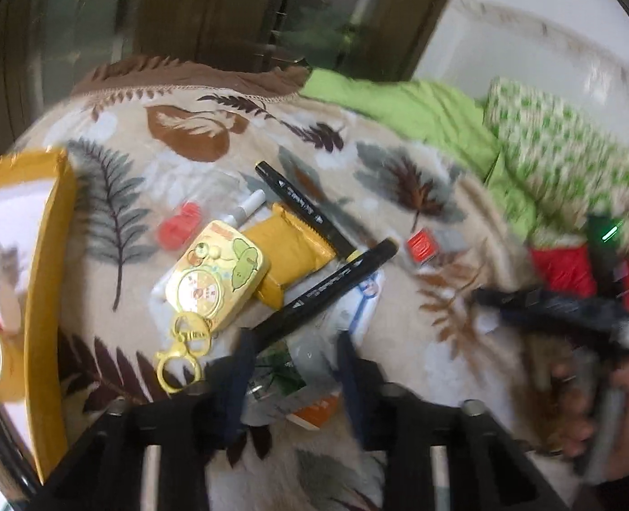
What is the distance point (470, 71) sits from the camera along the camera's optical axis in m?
0.788

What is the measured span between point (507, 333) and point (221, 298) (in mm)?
279

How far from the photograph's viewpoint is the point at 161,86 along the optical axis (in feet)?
1.099

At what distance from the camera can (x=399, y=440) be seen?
56 millimetres

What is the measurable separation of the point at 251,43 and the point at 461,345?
3.197 ft

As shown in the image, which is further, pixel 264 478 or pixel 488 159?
pixel 488 159

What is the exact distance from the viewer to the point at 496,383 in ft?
0.715

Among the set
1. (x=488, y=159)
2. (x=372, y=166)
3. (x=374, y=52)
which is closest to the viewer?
(x=372, y=166)

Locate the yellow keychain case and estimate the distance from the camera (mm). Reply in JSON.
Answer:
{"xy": [214, 282], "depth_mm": 153}

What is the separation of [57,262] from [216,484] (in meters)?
0.171

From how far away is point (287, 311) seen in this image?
175 millimetres

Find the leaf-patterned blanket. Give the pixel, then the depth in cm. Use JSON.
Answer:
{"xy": [126, 131], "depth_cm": 24.3}

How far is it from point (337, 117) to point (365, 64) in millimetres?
683

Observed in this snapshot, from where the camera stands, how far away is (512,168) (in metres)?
0.385

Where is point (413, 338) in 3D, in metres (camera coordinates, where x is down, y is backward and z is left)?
(0.070, -0.221, -0.086)

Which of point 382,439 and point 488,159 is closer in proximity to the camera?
point 382,439

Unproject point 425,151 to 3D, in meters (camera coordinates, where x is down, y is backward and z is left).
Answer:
(-0.162, -0.390, -0.175)

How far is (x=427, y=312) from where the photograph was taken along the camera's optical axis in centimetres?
24.4

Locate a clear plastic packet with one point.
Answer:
(284, 379)

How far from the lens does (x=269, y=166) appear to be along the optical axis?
0.875ft
